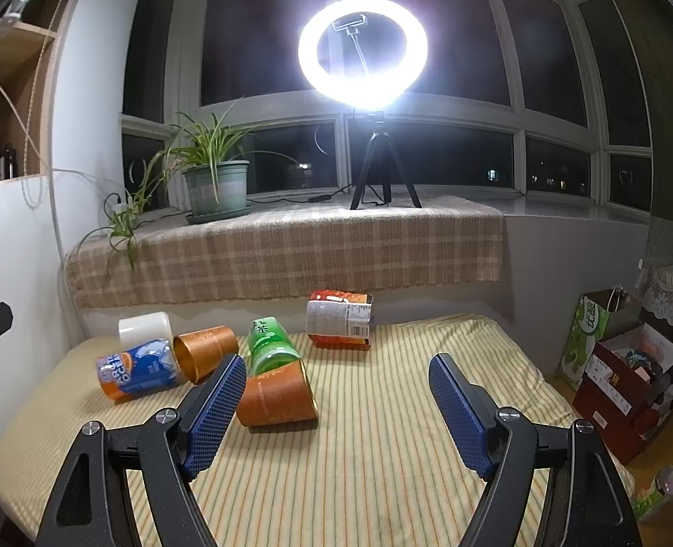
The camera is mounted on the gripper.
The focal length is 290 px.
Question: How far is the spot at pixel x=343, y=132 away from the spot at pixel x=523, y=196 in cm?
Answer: 92.9cm

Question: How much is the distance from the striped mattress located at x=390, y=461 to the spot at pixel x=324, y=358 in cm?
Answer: 20.1cm

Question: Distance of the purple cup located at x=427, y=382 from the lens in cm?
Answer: No purple cup in view, so I can't say.

